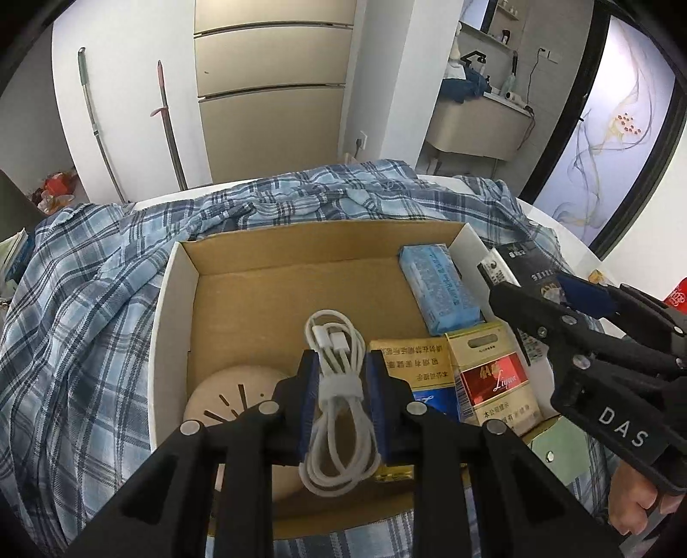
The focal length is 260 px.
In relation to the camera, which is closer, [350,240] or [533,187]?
[350,240]

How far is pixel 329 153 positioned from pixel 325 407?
1.06 meters

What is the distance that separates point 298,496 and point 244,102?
984 mm

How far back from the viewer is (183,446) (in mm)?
53

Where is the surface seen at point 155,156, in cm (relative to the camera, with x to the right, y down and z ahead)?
(-103.8, -73.6, 104.2)

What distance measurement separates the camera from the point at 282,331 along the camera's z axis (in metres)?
0.17

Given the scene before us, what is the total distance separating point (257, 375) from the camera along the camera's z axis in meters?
0.14

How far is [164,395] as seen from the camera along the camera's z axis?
10.7 cm

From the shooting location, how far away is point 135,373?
0.447ft

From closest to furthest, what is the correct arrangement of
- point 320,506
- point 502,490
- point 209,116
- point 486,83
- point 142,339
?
point 502,490, point 320,506, point 142,339, point 209,116, point 486,83

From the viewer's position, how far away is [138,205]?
0.784 feet

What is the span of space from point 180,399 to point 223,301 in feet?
0.26

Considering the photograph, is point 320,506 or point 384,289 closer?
point 320,506

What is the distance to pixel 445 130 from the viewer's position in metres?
1.11

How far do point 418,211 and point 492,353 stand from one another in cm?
16.3

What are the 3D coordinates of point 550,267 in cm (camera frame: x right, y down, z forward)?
(12.0, -1.3, 11.8)

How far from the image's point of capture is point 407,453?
0.06 m
